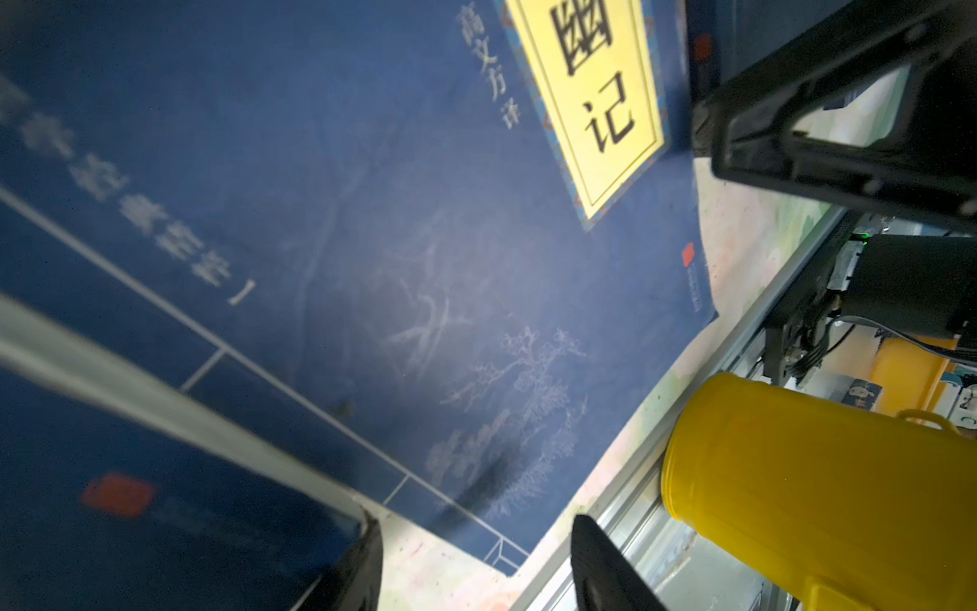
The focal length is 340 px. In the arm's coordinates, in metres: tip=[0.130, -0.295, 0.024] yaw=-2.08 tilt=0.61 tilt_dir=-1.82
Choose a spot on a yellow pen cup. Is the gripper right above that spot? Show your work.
Yellow pen cup: at (820, 476)
Going straight down, the gripper lands at: (454, 510)
Gap right in the image ≈ 0.143 m
Gap up in the image ≈ -0.018 m, ignoring height (the point only appears above the landing spot because of the viewpoint)
Image right, in the arm's axes = (cos(yaw), sin(yaw)) = (cos(-2.08), sin(-2.08)) = (-0.487, -0.873)
Image up, in the arm's axes = (-sin(yaw), cos(yaw)) = (0.873, -0.487)
Move = gap right * image right + gap up * image up = 0.143 * (-0.487, -0.873) + (-0.018) * (0.873, -0.487) = (-0.085, -0.116) m
Target = tip + move = (0.130, -0.295) + (-0.085, -0.116) = (0.045, -0.411) m
Length of the move = sqrt((-0.085)^2 + (-0.116)^2) = 0.144 m
Lined up (within 0.02 m)? 0.144 >= 0.02, so no
